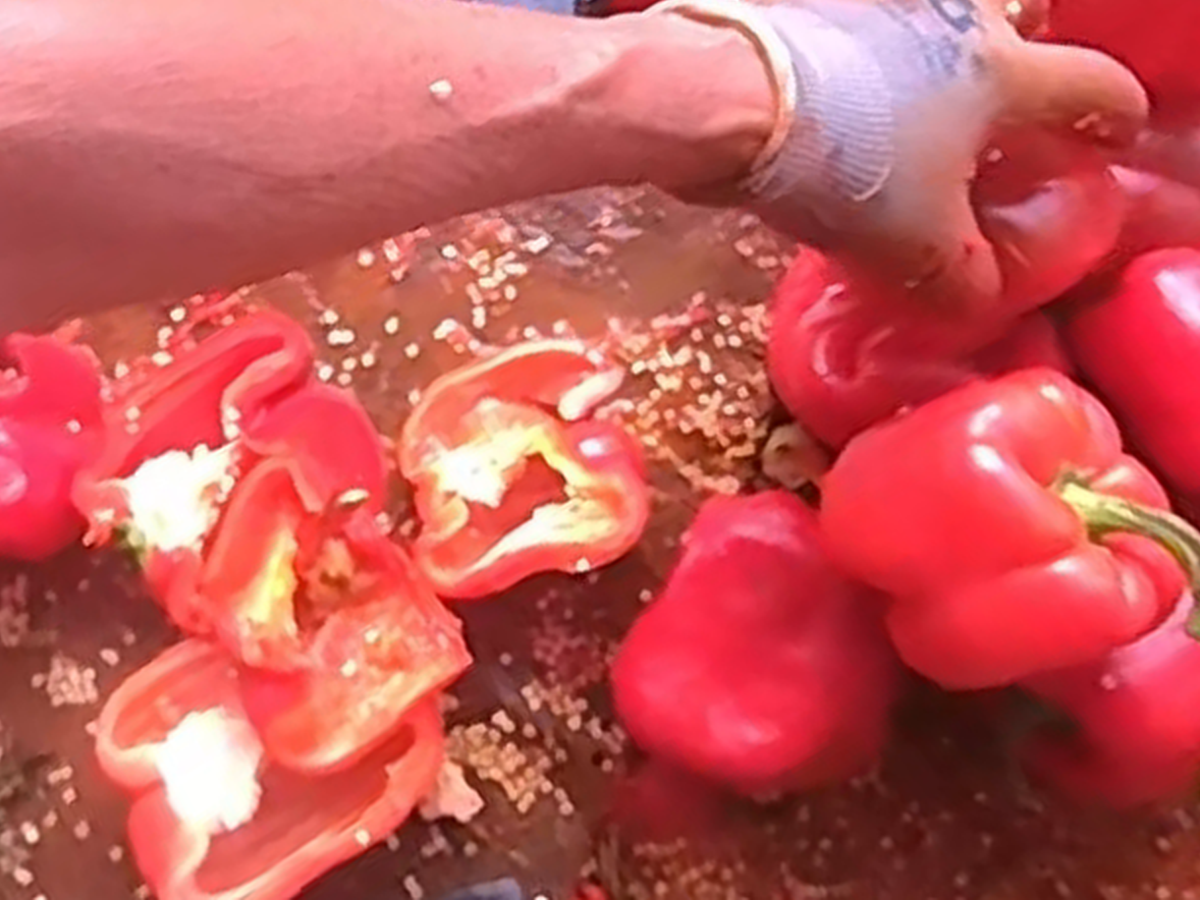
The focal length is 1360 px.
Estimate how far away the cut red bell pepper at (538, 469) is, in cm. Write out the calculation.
Opposite edges: (414, 505), (641, 450)
Actual size ≈ 8.3 cm
Size in pixels = √((641 − 414)² + (505 − 450)²) = 234 px
Depth = focal length × actual size / size in pixels = 1360 × 8.3 / 234 = 48.2 cm
